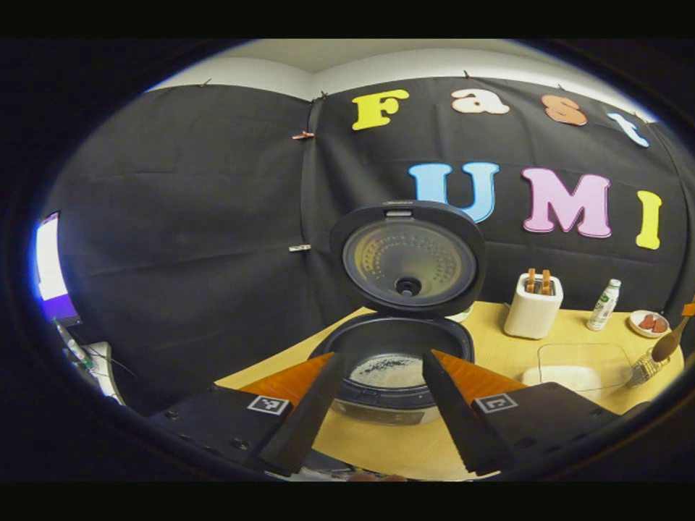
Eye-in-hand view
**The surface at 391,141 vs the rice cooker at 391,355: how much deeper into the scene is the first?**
0.442 meters

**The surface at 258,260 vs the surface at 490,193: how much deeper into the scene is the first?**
0.349 meters

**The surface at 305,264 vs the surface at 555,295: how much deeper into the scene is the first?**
0.838 meters

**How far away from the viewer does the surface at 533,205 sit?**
0.593 meters

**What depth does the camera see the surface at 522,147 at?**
0.561 meters

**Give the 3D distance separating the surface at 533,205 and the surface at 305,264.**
1.106 meters

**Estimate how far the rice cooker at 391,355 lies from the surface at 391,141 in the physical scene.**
0.909 meters

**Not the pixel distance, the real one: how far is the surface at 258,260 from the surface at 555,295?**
1.134 meters

